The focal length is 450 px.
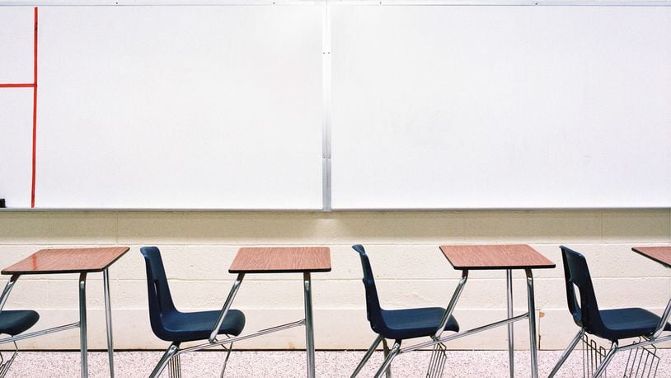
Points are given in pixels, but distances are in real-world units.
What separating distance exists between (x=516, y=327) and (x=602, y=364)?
0.98 meters

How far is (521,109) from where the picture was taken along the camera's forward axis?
9.12 feet

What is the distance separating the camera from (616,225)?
9.39 ft

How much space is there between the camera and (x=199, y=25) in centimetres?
275

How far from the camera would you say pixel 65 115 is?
275 centimetres

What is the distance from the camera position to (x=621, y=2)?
2756 millimetres

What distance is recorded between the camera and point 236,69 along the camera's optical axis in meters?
2.76

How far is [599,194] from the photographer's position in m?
2.80

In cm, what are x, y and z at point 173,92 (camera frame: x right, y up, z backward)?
(-99, 58, -277)

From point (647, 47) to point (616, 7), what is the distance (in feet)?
1.03

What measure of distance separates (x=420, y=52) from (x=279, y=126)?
97cm

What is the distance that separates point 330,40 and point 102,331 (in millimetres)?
2292

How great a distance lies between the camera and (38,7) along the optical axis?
2.73 meters

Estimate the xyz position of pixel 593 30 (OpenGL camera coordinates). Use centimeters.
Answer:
(158, 97, -277)

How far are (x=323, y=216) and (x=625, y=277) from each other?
6.41ft

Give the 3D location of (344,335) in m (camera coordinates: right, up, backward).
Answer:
(0.06, -0.93, -2.88)

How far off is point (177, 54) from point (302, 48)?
2.48 feet

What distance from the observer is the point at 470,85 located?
2.77 meters
